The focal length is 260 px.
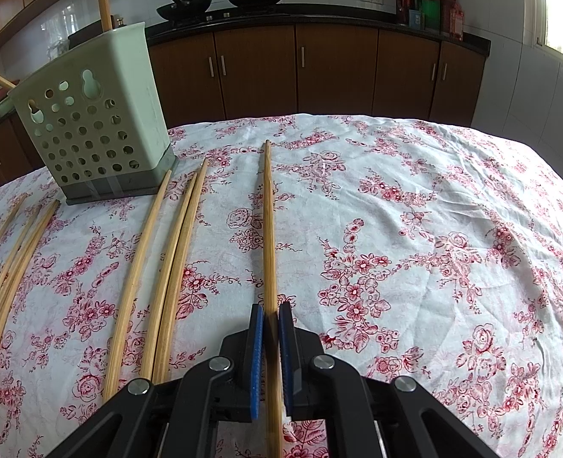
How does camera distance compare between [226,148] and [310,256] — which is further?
[226,148]

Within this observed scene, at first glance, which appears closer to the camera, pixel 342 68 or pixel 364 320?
pixel 364 320

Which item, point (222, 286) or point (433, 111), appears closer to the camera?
point (222, 286)

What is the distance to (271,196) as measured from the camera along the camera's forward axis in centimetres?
19.5

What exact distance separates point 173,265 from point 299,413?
0.119m

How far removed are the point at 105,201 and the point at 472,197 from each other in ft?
1.130

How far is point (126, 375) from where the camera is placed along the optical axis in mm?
104

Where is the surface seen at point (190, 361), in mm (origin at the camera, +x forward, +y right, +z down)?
(112, -45, 65)

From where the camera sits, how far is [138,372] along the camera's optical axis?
10.6 centimetres

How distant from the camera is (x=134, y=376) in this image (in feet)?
0.341

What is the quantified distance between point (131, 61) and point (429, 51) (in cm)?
152.0

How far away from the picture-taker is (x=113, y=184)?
0.659 ft

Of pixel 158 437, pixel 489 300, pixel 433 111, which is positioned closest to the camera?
pixel 158 437

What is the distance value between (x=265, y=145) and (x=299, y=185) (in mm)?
73

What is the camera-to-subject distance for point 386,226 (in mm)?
174

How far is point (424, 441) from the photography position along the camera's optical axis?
0.038 m

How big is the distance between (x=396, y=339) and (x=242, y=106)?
136.5 cm

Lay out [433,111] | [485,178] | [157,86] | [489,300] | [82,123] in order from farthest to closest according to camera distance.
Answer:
[433,111]
[157,86]
[485,178]
[82,123]
[489,300]

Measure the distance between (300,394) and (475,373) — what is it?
0.107 metres

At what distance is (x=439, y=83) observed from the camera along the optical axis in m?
1.148

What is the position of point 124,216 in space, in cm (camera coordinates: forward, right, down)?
(19.2, -13.0, -1.2)

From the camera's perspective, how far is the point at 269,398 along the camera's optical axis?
98 millimetres

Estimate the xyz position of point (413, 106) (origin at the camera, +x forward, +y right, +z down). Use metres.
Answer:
(1.271, 0.764, -0.716)
